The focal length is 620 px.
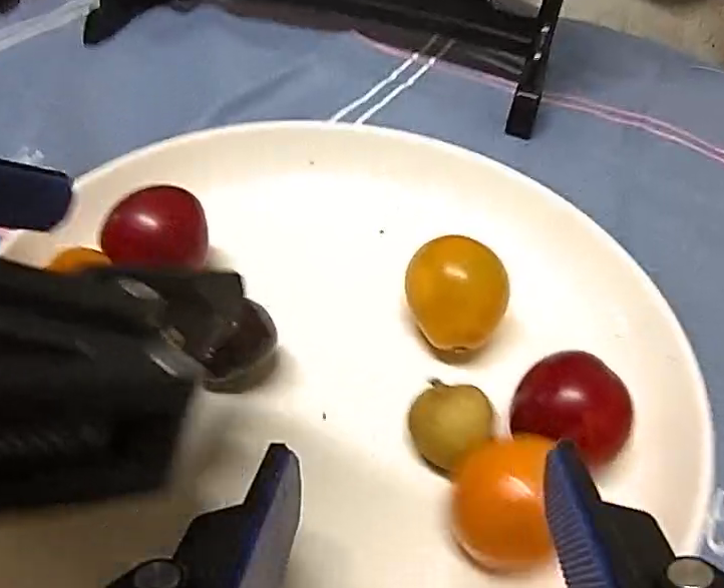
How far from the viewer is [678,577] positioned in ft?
0.229

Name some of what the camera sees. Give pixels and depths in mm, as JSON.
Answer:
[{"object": "dark plum", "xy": [244, 350], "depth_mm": 187}, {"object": "small greenish-yellow fruit", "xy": [450, 423], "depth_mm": 174}, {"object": "orange fruit", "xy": [498, 501], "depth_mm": 148}, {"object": "red plum", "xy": [573, 404], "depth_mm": 168}]

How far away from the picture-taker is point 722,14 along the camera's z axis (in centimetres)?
81.5

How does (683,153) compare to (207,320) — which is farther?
(683,153)

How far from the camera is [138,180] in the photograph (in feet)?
0.816

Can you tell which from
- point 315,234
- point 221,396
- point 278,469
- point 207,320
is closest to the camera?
point 278,469

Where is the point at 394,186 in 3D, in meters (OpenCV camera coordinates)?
(0.014, -0.048, 0.275)

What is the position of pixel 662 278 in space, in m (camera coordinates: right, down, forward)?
(0.143, -0.008, 0.270)

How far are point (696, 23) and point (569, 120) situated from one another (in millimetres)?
705

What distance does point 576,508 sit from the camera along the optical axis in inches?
3.72

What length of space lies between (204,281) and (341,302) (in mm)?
109

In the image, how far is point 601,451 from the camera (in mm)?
166

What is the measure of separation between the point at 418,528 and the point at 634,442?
0.077 meters

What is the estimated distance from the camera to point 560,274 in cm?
24.1

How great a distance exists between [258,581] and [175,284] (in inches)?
2.48

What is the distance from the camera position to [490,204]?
263 millimetres

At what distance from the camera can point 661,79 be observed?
1.472 ft

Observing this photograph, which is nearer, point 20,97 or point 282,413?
point 282,413
